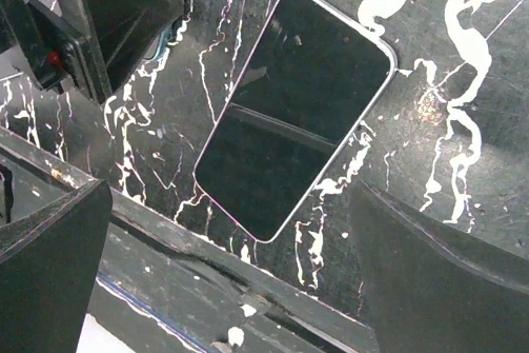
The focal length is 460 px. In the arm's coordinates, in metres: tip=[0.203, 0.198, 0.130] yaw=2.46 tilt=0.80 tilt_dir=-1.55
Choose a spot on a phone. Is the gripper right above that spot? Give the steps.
Phone: pixel (316, 78)
Spot straight below the gripper: (348, 121)
Error right in the picture ≈ -0.019 m
Error up in the picture ≈ 0.020 m
Picture right, in the arm's axes = (cos(yaw), sin(yaw)) = (cos(2.46), sin(2.46)) = (-0.777, 0.630)
Picture up, in the arm's axes = (-sin(yaw), cos(yaw)) = (-0.630, -0.777)
Move = error right × picture right + error up × picture up = -0.019 × (-0.777, 0.630) + 0.020 × (-0.630, -0.777) = (0.002, -0.028) m
New position = tip + move = (0.203, 0.198) + (0.002, -0.028) = (0.205, 0.170) m
Distance to move = √(0.002² + (-0.028)²) = 0.028 m
Lined up (within 0.02 m)? 0.028 ≥ 0.02, so no
